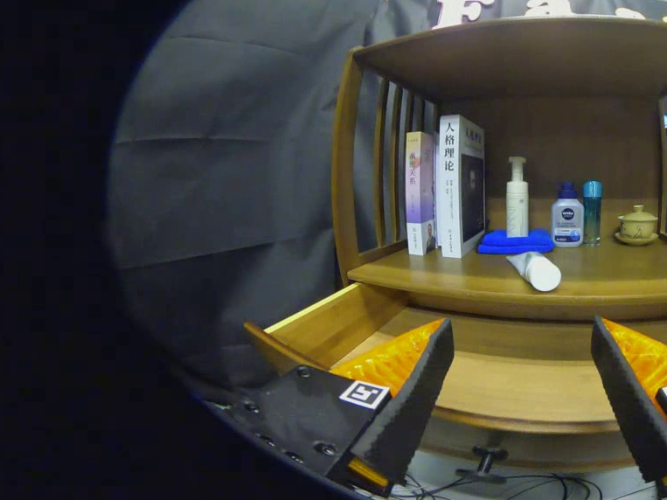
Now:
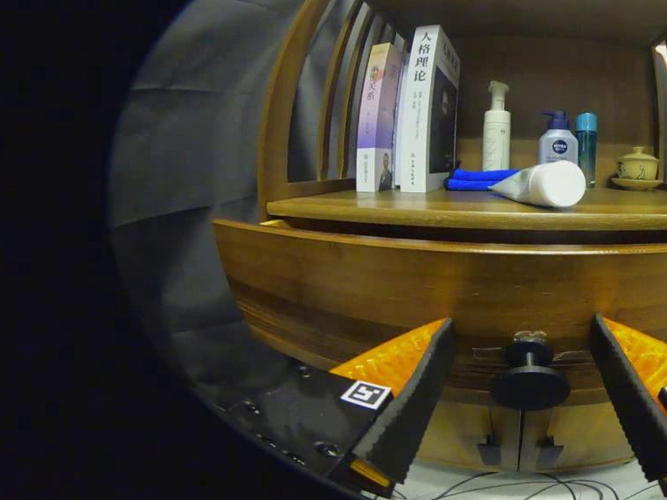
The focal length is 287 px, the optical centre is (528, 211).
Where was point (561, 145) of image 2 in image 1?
[569, 212]
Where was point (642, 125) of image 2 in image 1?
[648, 174]
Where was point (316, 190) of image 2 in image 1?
[379, 254]
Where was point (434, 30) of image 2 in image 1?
[455, 120]
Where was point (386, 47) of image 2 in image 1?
[419, 135]
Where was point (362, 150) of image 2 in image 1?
[411, 223]
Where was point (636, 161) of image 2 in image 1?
[634, 222]
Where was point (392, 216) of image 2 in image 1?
[436, 292]
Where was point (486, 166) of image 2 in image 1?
[509, 229]
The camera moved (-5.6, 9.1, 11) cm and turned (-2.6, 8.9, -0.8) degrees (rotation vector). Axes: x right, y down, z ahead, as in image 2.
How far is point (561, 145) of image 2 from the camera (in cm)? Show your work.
In image 1: (569, 212)
Lens distortion: too large to triangulate
Depth by eye ≈ 42.5 cm
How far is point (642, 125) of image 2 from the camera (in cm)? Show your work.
In image 1: (648, 174)
Lens distortion: too large to triangulate
Depth by eye ≈ 53.2 cm
